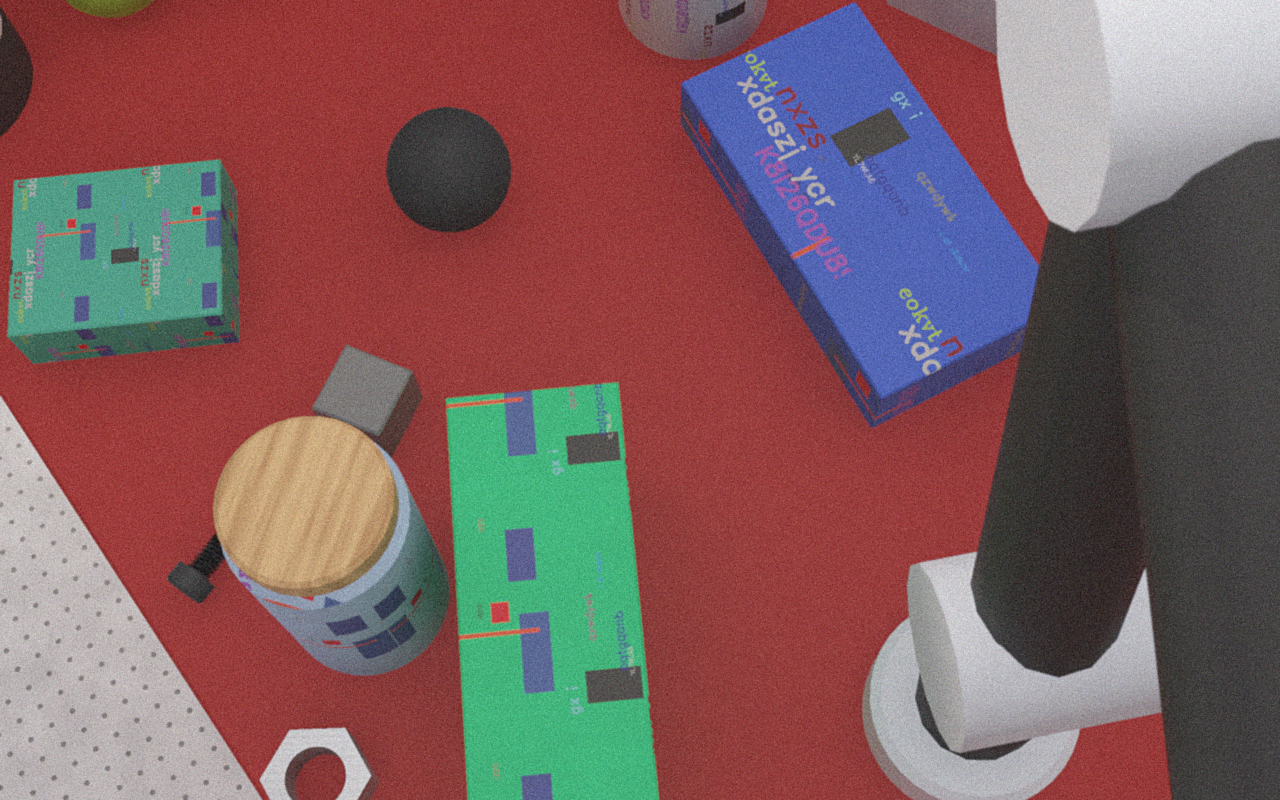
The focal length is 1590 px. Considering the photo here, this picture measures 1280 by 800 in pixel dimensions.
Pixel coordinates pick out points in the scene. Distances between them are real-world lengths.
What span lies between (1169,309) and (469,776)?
32.4cm

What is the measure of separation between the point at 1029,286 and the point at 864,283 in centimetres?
7.1

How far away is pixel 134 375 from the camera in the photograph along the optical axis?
722mm

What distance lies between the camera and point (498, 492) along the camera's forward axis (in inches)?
23.08

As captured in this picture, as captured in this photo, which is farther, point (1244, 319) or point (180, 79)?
point (180, 79)

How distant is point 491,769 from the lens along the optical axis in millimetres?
550

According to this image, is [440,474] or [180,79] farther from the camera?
[180,79]

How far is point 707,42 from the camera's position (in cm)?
75.9

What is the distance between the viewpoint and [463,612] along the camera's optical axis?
570 mm

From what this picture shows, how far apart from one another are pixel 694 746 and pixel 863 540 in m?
0.115

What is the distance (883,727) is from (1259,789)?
1.044 ft

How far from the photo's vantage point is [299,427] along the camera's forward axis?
0.563 m

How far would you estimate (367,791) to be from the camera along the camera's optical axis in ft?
2.103

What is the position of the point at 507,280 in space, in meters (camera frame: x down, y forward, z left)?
(-0.055, 0.737, 0.061)

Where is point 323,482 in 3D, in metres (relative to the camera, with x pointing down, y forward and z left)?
(0.029, 0.555, 0.110)

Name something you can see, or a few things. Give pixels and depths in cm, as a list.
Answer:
- ball (448, 169): 69.8 cm
- cube (370, 397): 68.1 cm

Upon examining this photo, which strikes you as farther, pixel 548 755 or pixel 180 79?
pixel 180 79

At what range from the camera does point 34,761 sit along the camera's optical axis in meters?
1.465
